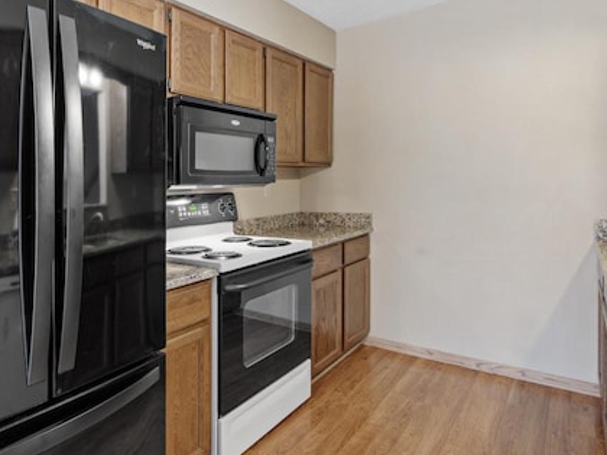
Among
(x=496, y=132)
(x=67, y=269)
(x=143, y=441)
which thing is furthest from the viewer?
(x=496, y=132)

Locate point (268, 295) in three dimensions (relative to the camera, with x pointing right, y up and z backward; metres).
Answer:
(-0.18, -0.32, -2.26)

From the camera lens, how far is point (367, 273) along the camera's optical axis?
11.4 feet

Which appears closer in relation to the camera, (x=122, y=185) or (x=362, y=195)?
(x=122, y=185)

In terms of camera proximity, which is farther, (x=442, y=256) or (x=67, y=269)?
(x=442, y=256)

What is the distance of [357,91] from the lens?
3.45 meters

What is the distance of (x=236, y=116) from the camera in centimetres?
230

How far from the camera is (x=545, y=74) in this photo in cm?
282

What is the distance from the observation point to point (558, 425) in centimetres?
253

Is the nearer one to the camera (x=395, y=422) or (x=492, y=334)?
(x=395, y=422)

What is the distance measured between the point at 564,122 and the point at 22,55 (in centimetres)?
281

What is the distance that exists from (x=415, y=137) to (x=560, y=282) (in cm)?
123

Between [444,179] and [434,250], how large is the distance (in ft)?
1.58

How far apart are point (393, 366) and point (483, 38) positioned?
219 cm

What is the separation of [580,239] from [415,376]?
4.12ft

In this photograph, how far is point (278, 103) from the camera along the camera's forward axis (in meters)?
2.92

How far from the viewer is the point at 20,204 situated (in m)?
0.97

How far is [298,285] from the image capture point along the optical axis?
2.51 metres

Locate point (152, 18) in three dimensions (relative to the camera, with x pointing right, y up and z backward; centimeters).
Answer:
(-68, 94, -199)

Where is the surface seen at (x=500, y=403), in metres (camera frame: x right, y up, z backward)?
(1.07, -0.95, -2.74)

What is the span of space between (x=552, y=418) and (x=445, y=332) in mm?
806

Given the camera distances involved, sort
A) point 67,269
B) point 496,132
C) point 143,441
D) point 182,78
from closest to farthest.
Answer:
point 67,269 < point 143,441 < point 182,78 < point 496,132

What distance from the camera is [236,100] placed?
2547mm
